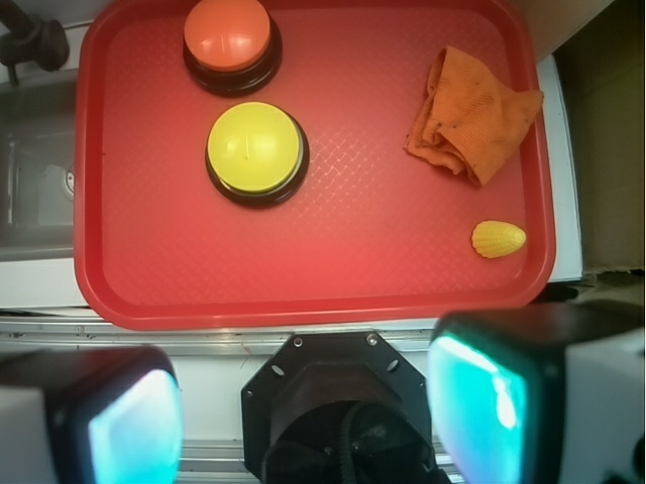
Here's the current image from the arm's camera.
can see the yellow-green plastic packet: no
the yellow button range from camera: 25cm
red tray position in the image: (333, 292)
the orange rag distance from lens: 26cm
